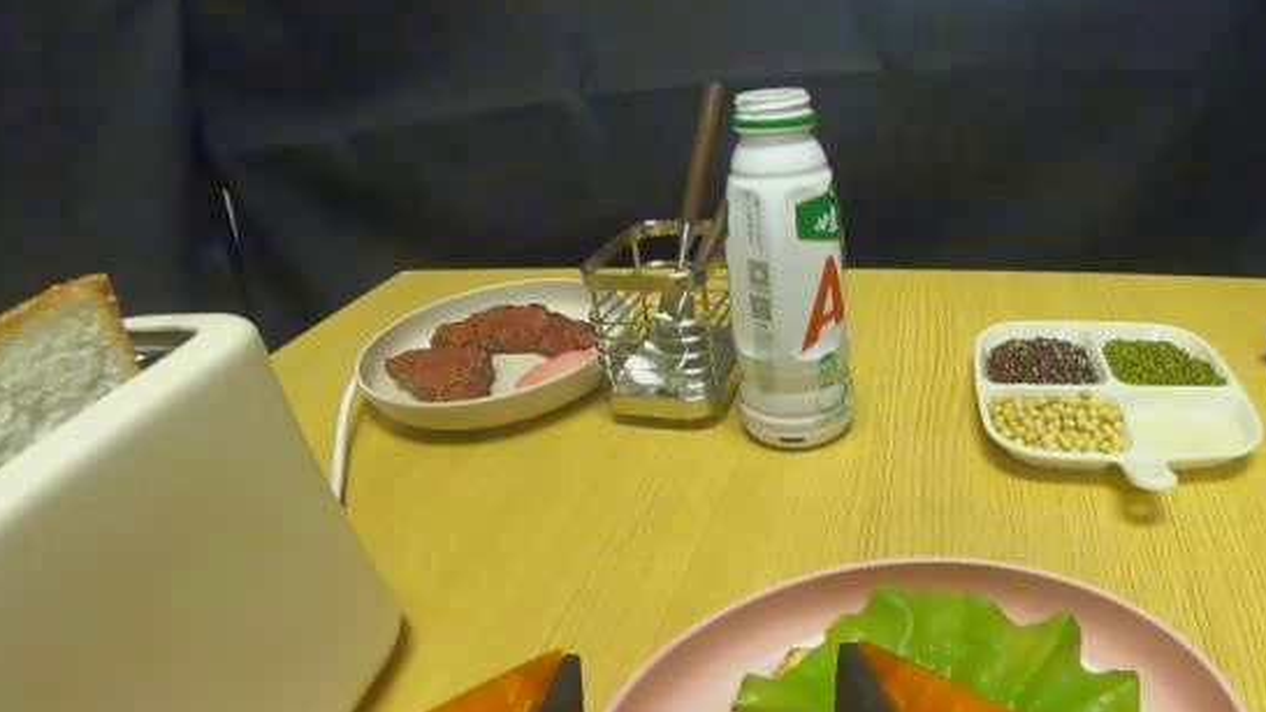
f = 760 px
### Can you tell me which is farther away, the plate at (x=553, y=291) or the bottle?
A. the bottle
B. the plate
B. the plate

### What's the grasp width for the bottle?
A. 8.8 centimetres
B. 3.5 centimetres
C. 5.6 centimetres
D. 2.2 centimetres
C. 5.6 centimetres

